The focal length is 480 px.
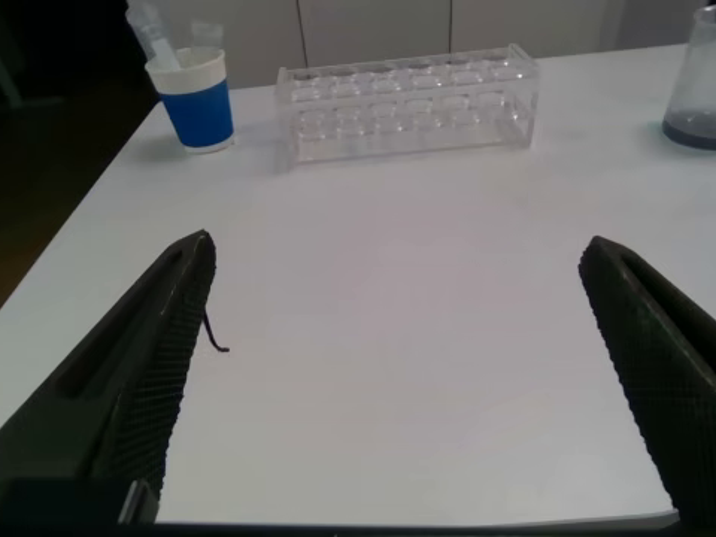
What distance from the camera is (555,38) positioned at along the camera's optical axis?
1135 mm

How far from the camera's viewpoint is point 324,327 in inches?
12.09

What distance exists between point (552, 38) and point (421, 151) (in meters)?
0.887

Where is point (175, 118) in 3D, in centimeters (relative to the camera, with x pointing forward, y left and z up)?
(49.0, 18.7, 15.3)

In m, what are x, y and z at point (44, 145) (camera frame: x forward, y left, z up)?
(2.479, 1.641, 0.643)

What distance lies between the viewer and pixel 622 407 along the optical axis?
0.247 m

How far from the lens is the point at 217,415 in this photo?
0.866 ft

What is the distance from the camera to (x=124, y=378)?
0.247 ft

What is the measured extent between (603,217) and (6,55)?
3.806 meters

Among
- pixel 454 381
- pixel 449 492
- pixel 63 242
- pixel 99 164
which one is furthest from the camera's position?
pixel 99 164

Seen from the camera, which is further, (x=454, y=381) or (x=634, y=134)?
(x=634, y=134)

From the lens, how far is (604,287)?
0.108 meters

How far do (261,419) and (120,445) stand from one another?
0.647ft

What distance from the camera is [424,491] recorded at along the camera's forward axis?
0.223 m

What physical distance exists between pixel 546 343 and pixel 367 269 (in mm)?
129

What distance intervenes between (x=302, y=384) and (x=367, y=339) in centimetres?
4.9

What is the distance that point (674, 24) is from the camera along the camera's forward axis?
1.163 m

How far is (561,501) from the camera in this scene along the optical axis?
0.704 feet

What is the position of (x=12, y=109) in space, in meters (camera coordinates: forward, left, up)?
(2.928, 2.137, 0.983)

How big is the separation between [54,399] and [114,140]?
275.0cm

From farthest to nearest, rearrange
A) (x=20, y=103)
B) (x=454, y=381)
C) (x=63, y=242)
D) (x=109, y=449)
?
(x=20, y=103), (x=63, y=242), (x=454, y=381), (x=109, y=449)

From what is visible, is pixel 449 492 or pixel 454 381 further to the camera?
pixel 454 381

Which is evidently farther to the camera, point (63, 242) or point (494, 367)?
point (63, 242)
